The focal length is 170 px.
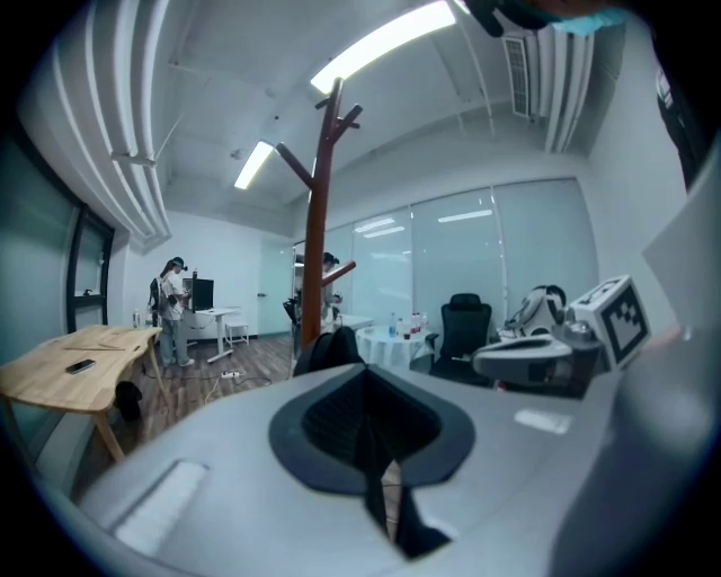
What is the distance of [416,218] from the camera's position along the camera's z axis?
2304mm

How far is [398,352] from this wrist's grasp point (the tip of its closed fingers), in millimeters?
1462

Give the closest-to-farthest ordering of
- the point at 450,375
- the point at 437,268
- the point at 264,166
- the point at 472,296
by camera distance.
1. the point at 450,375
2. the point at 472,296
3. the point at 437,268
4. the point at 264,166

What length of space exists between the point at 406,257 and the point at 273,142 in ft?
9.27

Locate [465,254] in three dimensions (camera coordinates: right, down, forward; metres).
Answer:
(1.267, -0.348, 1.881)

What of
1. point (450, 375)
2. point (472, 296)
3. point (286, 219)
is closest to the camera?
point (450, 375)

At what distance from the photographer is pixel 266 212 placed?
3771 millimetres

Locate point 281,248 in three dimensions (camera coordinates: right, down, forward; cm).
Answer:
(-207.8, -87.4, 407.5)

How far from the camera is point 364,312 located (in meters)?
2.74

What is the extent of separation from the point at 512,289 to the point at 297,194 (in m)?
4.50

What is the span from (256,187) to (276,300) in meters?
2.73

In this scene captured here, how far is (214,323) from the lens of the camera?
8.741 ft

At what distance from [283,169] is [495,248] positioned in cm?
379.8

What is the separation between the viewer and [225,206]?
3002mm

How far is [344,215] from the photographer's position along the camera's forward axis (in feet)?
10.34

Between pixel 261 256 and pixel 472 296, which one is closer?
pixel 472 296

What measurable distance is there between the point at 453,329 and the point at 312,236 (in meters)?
1.94

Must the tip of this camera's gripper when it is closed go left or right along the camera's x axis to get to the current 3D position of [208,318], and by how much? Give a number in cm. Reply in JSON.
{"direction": "left", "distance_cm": 274.4}

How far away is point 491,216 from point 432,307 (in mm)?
1358

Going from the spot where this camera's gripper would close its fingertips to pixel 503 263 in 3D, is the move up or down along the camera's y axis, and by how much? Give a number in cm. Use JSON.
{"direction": "up", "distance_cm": 27.4}

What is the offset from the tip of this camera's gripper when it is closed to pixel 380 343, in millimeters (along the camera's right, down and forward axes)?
(156, 499, 1379)

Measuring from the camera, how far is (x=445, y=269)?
2.02 meters

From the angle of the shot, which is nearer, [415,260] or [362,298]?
[415,260]

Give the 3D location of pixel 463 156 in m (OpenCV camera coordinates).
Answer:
(1.422, -1.778, 1.851)

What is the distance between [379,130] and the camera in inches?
80.10

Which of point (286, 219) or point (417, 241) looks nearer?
point (417, 241)

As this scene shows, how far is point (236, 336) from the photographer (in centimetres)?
311.9
